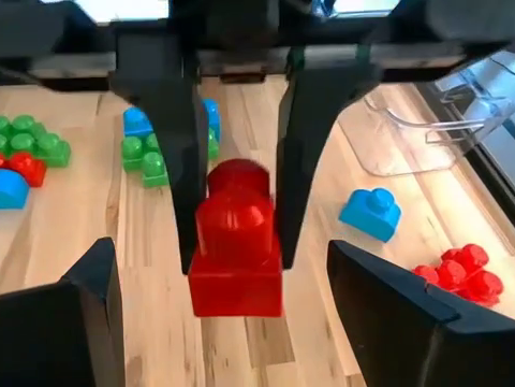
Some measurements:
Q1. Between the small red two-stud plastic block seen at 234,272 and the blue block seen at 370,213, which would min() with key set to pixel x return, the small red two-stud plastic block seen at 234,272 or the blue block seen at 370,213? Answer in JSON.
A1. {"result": "the small red two-stud plastic block"}

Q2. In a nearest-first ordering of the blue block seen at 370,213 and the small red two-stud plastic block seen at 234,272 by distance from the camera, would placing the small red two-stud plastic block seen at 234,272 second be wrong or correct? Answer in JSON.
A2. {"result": "wrong"}

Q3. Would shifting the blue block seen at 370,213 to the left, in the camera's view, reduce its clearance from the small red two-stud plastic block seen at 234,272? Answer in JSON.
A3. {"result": "yes"}

